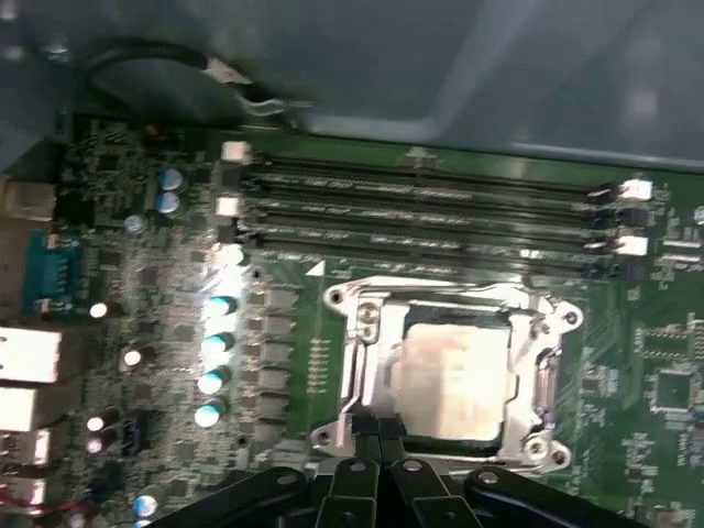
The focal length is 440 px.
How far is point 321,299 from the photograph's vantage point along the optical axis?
175 mm

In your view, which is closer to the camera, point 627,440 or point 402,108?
point 402,108

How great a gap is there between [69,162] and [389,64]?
0.434 feet

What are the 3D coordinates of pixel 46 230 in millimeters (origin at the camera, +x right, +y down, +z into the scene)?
(-119, -15, 168)

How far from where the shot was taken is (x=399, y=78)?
0.435ft

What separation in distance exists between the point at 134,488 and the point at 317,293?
0.11m

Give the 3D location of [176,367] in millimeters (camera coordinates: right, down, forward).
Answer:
(-70, 40, 174)

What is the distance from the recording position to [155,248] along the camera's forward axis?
175 millimetres

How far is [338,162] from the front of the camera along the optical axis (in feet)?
0.57

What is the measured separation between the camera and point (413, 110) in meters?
0.15

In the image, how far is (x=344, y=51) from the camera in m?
0.12

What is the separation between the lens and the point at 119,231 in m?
0.17

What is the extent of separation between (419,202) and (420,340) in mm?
55

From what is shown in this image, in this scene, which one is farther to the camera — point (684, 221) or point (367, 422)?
point (684, 221)

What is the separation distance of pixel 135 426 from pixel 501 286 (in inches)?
6.02

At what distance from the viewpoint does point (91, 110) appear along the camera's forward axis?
0.558ft

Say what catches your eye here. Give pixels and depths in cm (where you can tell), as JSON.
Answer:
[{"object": "motherboard", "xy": [143, 308], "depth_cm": 17.4}, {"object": "loose black cable", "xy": [156, 51]}]
